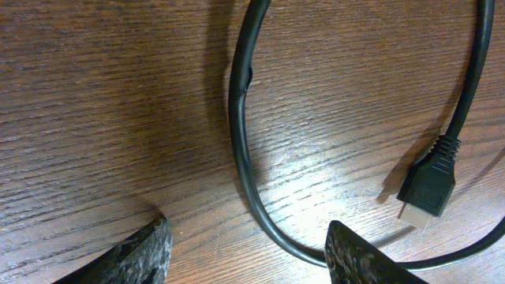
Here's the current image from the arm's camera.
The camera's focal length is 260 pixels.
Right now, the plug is 4 in from the gripper tips.
